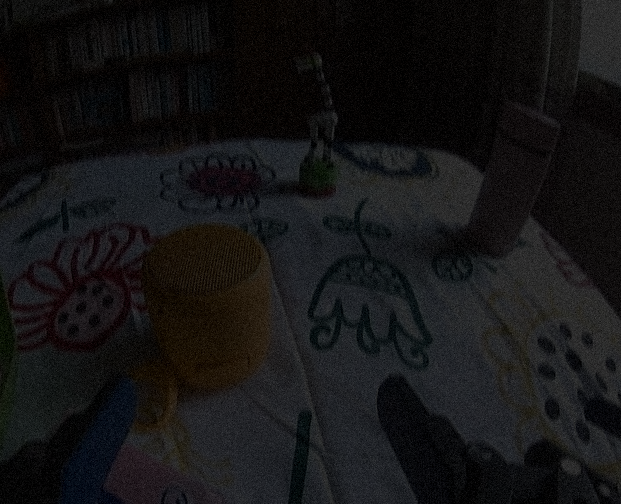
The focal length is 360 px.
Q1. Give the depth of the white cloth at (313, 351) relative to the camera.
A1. ~23.4 centimeters

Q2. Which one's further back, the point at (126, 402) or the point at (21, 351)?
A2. the point at (21, 351)

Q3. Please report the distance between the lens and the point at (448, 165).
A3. ~55.4 centimeters

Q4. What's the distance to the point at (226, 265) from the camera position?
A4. ~17.3 centimeters

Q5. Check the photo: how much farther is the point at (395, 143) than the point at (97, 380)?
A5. ~153.5 centimeters

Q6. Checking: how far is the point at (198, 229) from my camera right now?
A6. ~19.5 centimeters

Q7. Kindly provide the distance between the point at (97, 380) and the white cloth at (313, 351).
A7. ~14.7 centimeters

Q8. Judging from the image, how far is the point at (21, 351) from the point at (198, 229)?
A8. ~17.4 centimeters

